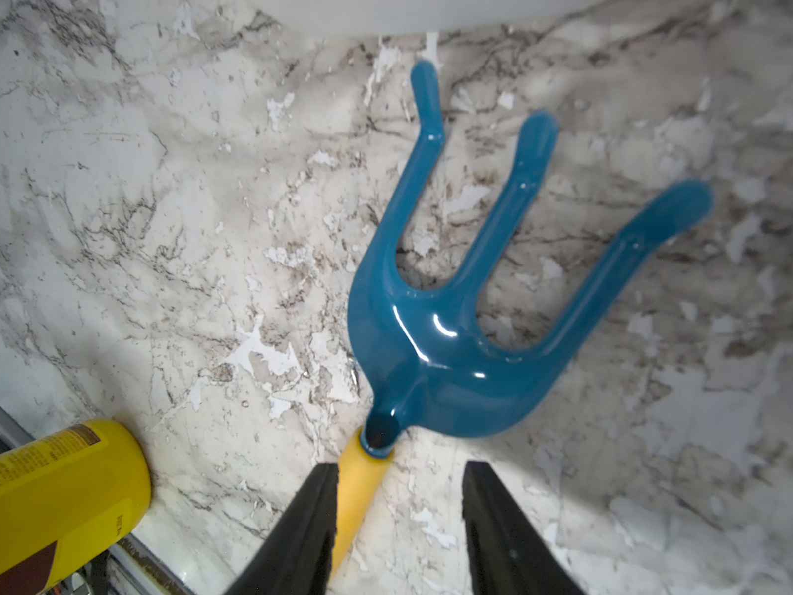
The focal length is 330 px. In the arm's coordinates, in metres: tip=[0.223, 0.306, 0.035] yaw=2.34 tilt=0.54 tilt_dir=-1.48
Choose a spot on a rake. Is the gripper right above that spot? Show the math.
Rake: pixel (455, 310)
Going straight down, the gripper lands at: (430, 431)
Offset right in the image ≈ 0.011 m
Offset up in the image ≈ 0.044 m
Image right, in the arm's axes = (cos(yaw), sin(yaw)) = (cos(2.34), sin(2.34)) = (-0.696, 0.718)
Image up, in the arm's axes = (-sin(yaw), cos(yaw)) = (-0.718, -0.696)
Move = offset right · image right + offset up · image up = 0.011 · (-0.696, 0.718) + 0.044 · (-0.718, -0.696) = (-0.039, -0.023) m
Goal = tip + move = (0.223, 0.306) + (-0.039, -0.023) = (0.184, 0.283) m
Length of the move = √((-0.039)² + (-0.023)²) = 0.045 m
Lined up (within 0.02 m)? 0.045 ≥ 0.02, so no
